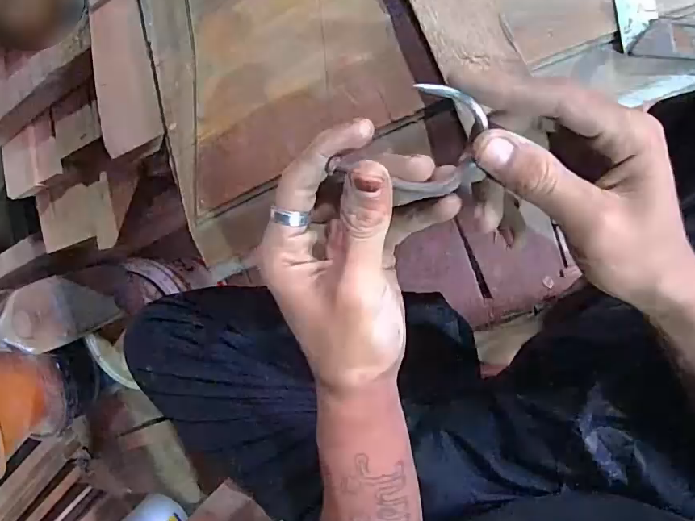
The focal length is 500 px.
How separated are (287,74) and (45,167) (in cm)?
42.8

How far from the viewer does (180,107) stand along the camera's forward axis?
1.152ft

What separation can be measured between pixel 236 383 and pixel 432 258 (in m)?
0.615

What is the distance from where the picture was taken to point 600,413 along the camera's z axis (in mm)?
299

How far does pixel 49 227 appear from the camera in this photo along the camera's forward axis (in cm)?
62.5

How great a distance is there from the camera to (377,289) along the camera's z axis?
23.2 centimetres

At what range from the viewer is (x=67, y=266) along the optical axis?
2.708ft

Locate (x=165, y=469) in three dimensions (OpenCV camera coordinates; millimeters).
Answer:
(-532, 611, 1292)

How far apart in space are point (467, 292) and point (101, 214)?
695 millimetres

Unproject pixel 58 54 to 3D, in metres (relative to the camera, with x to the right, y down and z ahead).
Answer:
(-0.320, -0.228, 0.448)

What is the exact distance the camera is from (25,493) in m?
1.197

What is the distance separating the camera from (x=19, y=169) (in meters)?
0.561

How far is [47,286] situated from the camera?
68.7cm

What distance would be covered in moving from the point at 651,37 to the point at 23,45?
0.724 metres

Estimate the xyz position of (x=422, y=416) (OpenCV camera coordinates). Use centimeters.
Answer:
(6.3, 13.0, 39.7)

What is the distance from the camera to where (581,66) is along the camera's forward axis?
26.3 centimetres

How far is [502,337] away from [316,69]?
1.044ft

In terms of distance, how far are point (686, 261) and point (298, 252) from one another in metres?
0.195
